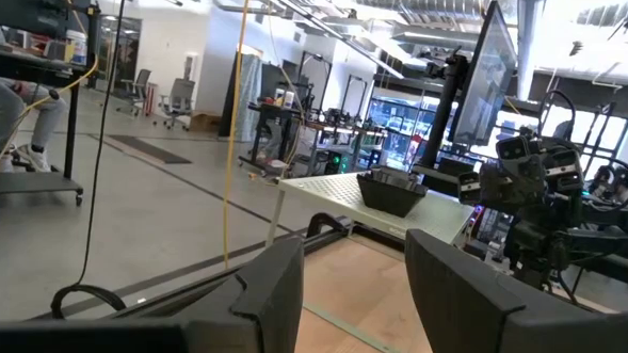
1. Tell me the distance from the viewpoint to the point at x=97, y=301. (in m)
1.61m
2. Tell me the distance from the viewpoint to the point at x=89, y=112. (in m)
5.52m
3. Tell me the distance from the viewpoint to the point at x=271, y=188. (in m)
4.28m
